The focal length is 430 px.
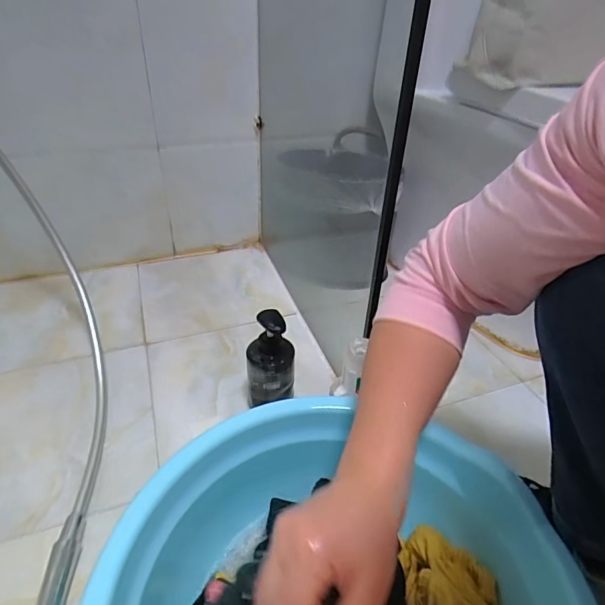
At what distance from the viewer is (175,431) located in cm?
65.4

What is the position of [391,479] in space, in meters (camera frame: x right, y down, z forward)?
(0.062, 0.124, 0.304)

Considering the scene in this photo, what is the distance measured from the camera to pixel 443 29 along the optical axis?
689mm

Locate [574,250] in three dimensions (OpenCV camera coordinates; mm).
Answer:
(168, -32, 264)

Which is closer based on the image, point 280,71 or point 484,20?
point 484,20

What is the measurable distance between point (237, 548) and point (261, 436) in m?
0.128

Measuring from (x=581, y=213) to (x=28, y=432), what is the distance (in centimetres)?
72.2

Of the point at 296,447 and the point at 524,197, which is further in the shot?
the point at 296,447

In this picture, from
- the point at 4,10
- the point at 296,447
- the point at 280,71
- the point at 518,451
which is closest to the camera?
the point at 296,447

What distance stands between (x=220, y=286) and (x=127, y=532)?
1.955 feet

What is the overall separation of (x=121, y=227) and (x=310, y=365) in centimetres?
51.1

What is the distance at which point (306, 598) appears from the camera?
0.246m

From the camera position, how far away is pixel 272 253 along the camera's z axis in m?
1.009

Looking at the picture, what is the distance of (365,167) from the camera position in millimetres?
835

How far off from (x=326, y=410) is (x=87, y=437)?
37.2 cm

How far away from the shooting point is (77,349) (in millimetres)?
750

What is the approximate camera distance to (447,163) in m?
0.657

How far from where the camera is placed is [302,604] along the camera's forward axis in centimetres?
24.4

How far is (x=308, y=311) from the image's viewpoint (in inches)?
33.98

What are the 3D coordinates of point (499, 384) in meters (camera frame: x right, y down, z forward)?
(0.333, 0.138, 0.724)

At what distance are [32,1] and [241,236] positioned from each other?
0.553 meters

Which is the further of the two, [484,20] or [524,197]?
[484,20]

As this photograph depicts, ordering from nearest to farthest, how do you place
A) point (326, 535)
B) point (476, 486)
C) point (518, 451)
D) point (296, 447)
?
point (326, 535)
point (476, 486)
point (296, 447)
point (518, 451)
